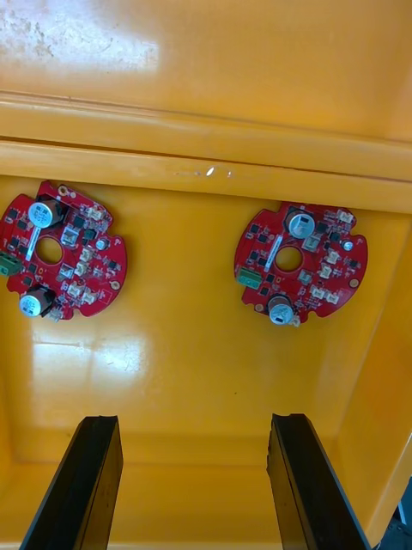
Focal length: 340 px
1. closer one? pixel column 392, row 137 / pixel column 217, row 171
pixel column 217, row 171
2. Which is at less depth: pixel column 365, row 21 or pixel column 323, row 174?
pixel column 323, row 174
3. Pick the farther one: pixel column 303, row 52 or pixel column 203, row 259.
pixel column 203, row 259
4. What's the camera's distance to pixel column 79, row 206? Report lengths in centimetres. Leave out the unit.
21.4
